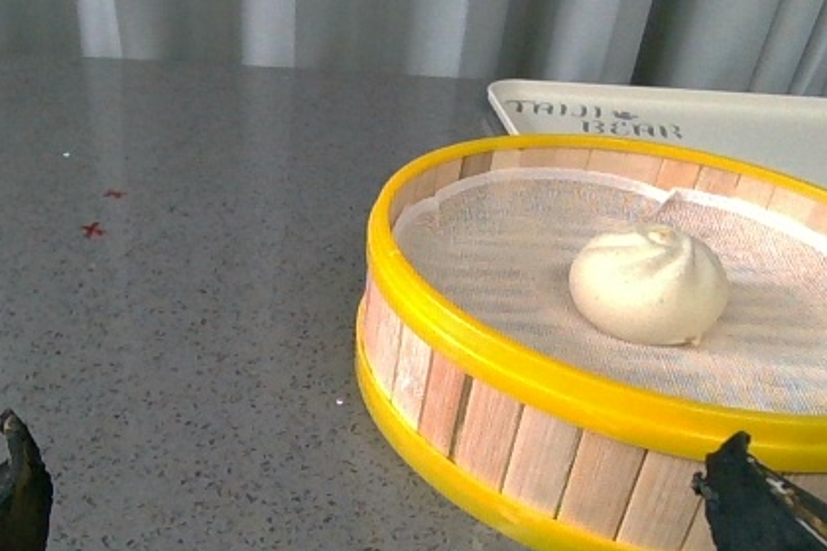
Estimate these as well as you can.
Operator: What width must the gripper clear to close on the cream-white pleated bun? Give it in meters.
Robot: Approx. 0.058 m.
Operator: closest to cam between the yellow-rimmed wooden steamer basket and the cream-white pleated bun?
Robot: The yellow-rimmed wooden steamer basket.
